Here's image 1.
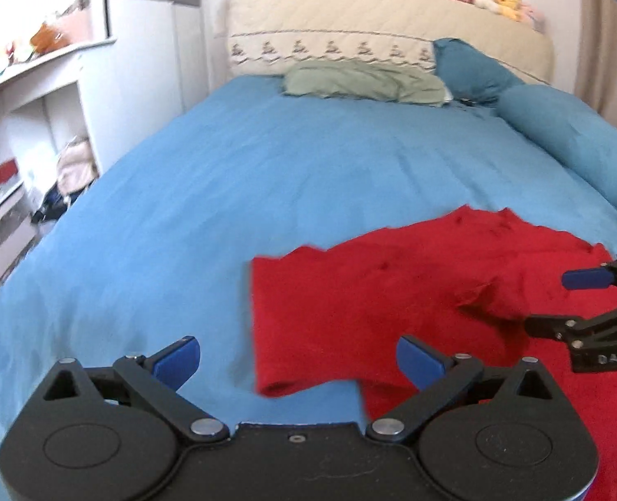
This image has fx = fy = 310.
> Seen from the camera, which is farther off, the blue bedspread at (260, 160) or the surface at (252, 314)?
the blue bedspread at (260, 160)
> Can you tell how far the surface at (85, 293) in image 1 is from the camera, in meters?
0.262 m
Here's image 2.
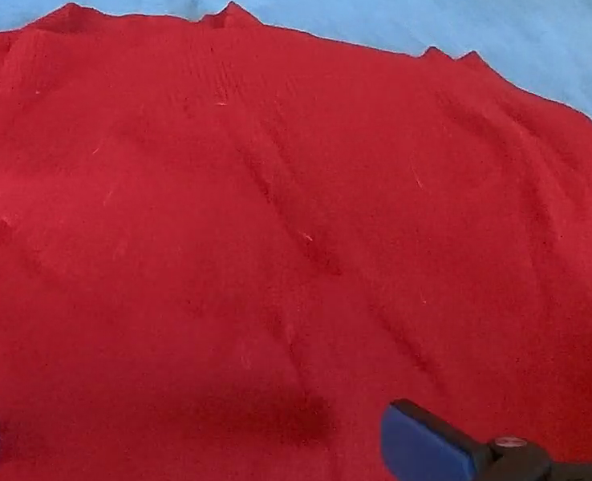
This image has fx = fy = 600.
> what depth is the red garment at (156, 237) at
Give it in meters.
0.204 m
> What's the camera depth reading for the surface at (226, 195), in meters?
0.221 m
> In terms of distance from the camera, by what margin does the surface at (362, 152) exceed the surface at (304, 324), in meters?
0.057 m
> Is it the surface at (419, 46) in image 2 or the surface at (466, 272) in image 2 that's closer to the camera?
the surface at (466, 272) in image 2
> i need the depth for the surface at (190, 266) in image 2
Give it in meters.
0.200 m
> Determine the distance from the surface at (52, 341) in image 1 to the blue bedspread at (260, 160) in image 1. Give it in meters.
0.429 m
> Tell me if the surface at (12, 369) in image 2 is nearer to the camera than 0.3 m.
yes
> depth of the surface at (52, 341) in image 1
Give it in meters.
0.210 m
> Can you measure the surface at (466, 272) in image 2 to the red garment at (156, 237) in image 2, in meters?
0.115 m
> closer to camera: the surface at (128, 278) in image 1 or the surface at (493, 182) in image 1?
the surface at (128, 278) in image 1
